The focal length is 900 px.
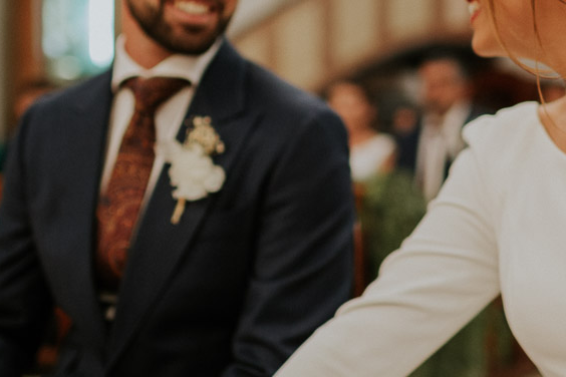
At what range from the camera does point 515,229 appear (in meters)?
1.30

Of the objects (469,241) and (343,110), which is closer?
(469,241)

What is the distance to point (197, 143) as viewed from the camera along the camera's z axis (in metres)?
1.79

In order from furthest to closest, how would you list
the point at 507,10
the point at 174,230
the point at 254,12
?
the point at 254,12 → the point at 174,230 → the point at 507,10

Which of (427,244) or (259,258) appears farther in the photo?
(259,258)

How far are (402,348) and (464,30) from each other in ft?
29.8

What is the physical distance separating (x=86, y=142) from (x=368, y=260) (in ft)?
7.27

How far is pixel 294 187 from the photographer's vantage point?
1.76 m

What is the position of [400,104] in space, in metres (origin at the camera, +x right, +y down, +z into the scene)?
(1.34, -0.95, 10.16)

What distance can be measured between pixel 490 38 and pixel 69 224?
0.94m

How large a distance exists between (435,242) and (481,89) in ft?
33.3

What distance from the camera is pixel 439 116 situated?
20.5ft

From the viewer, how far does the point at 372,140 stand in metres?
6.21

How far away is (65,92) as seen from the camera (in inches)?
78.8

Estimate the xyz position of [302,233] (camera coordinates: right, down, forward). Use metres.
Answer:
(0.04, 0.09, 1.75)

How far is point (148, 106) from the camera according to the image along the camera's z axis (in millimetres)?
1883

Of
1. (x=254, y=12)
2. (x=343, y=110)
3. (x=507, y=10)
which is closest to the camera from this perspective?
(x=507, y=10)

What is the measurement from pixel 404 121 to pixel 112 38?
9162 mm

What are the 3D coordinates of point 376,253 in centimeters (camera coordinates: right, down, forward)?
(40, 27, 386)

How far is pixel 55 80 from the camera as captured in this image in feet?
46.2

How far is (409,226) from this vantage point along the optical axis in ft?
12.3

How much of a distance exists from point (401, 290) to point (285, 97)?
646mm

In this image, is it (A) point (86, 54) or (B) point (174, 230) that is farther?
(A) point (86, 54)
